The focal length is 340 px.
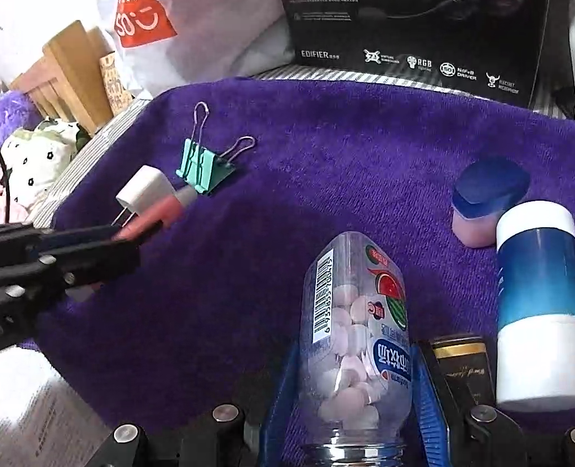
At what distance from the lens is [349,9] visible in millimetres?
218

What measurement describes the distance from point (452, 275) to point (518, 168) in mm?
55

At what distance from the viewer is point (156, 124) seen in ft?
0.825

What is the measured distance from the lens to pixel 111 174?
8.99 inches

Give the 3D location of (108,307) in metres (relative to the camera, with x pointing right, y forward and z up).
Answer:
(-0.107, 0.177, -0.040)

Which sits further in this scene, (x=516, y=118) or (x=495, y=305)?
(x=516, y=118)

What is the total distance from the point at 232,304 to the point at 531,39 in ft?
0.778

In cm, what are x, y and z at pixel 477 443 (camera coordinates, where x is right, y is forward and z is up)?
(4.2, 5.8, -4.8)

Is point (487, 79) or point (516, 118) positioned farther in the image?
point (487, 79)

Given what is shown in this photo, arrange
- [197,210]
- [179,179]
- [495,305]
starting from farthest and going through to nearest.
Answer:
[179,179] → [197,210] → [495,305]

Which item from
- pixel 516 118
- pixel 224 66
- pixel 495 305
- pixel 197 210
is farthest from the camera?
pixel 224 66

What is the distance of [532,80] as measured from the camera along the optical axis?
0.559 ft

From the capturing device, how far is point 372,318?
95 mm

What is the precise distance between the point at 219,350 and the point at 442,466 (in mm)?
106

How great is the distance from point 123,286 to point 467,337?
0.588 ft

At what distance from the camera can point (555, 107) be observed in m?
0.186

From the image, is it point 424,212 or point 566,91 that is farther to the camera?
point 566,91

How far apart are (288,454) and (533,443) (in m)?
0.086

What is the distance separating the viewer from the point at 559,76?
17.9cm

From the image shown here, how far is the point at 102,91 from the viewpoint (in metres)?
0.696

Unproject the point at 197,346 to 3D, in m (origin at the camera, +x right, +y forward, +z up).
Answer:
(-0.043, 0.146, -0.050)

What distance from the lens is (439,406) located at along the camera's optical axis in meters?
0.070

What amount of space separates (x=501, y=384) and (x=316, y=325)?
63 mm
